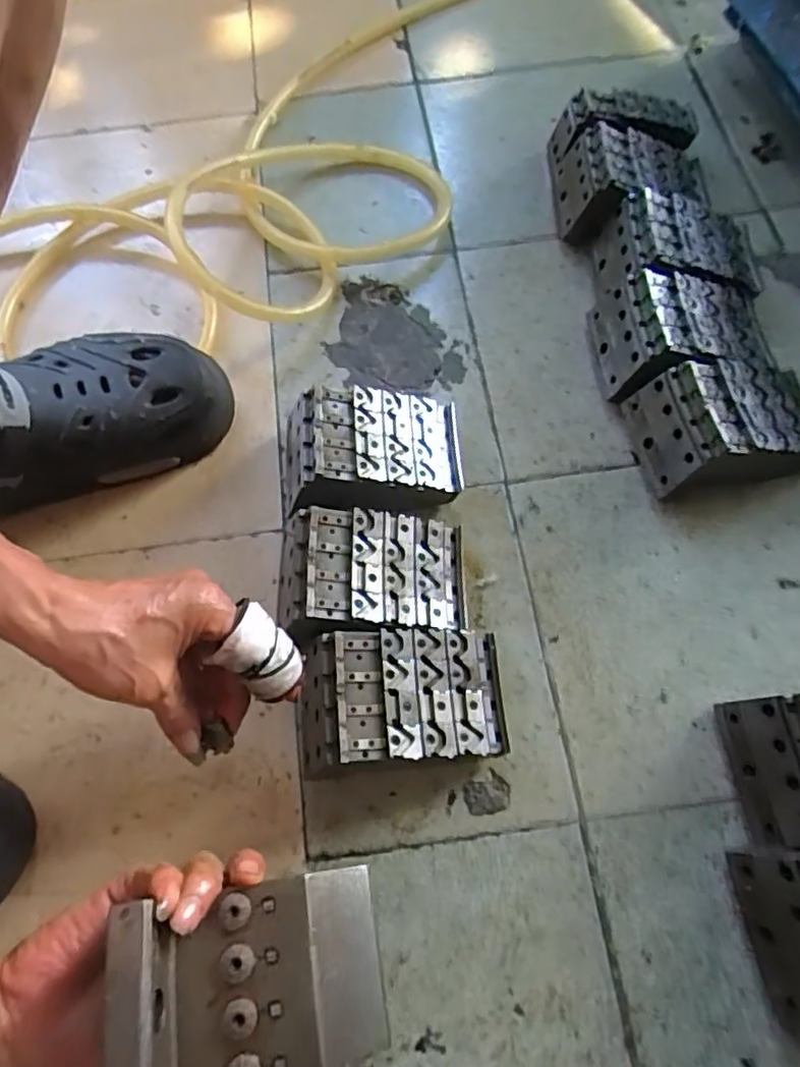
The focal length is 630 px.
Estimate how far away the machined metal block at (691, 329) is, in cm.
52.2
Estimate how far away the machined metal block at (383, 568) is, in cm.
44.8
